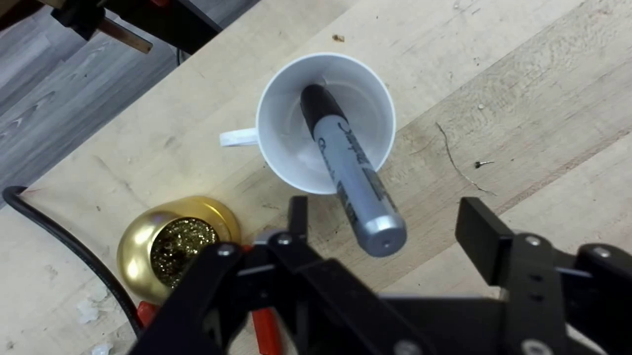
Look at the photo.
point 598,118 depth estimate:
25.1 centimetres
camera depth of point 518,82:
25.3 centimetres
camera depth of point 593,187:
25.5 centimetres
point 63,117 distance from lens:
126.4 centimetres
